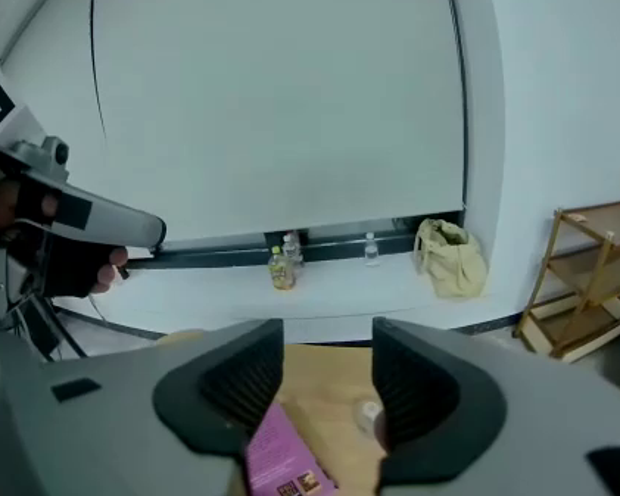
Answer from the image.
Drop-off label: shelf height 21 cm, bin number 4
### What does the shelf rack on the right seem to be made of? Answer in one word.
Wood

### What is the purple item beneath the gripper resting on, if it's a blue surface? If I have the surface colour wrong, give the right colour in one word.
Tan

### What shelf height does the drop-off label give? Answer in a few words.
21 cm

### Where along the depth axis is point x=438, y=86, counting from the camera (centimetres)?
63.7 centimetres.

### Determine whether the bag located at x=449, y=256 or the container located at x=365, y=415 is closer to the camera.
The container.

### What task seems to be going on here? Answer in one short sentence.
Someone seems to be using hand-held grippers to handle items on a table.

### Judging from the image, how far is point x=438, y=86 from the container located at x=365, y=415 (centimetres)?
105.6 centimetres.

